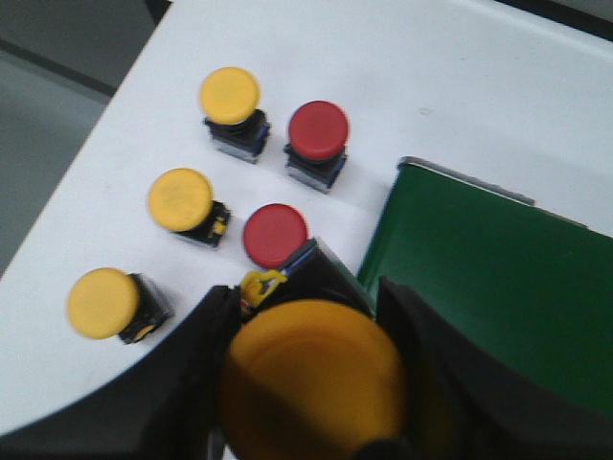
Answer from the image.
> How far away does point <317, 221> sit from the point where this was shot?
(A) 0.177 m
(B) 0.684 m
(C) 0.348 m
(C)
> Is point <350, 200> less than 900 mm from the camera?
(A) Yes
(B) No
(A)
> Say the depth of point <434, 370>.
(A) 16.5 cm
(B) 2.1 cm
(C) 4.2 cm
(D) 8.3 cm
(D)
